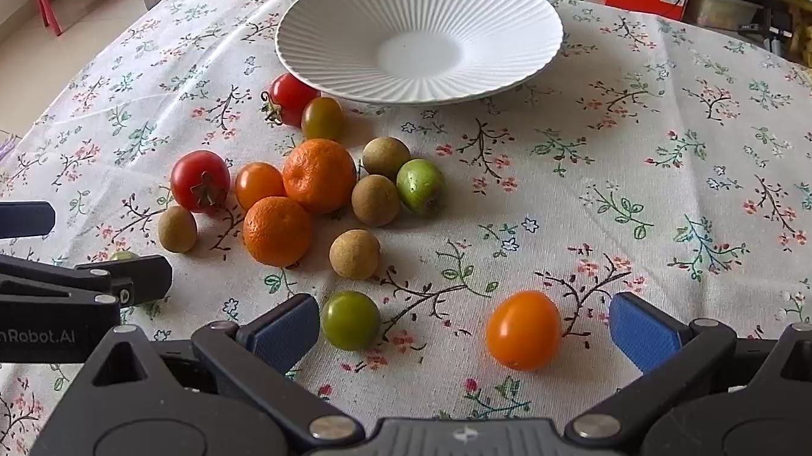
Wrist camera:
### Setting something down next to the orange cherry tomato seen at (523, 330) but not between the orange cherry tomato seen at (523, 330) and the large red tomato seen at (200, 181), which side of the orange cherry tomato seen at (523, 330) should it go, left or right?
right

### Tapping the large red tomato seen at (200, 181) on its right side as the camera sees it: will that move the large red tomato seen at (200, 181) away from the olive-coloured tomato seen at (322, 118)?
yes

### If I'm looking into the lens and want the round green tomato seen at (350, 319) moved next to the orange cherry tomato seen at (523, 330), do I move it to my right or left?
left

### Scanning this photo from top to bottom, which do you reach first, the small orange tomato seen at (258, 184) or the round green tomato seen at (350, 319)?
the small orange tomato

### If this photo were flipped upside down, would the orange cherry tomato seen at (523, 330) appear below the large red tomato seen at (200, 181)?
no

